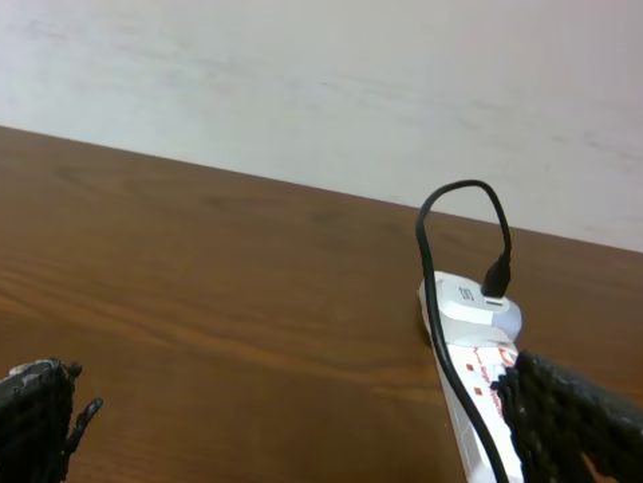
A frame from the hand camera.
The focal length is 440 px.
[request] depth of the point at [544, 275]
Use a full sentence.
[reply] The point at [544, 275] lies at roughly 52.6 centimetres from the camera.
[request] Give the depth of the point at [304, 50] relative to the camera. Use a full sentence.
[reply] Measured from the camera, the point at [304, 50] is 53.3 centimetres away.
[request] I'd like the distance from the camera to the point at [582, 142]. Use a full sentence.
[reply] The camera is separated from the point at [582, 142] by 57.2 centimetres.
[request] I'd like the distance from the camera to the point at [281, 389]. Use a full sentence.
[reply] Seen from the camera, the point at [281, 389] lies at a depth of 30.1 centimetres.
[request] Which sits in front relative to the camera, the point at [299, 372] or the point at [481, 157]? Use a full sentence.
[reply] Between the point at [299, 372] and the point at [481, 157], the lens is nearest to the point at [299, 372].
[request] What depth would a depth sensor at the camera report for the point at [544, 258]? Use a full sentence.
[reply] In this image, the depth of the point at [544, 258] is roughly 56.4 centimetres.
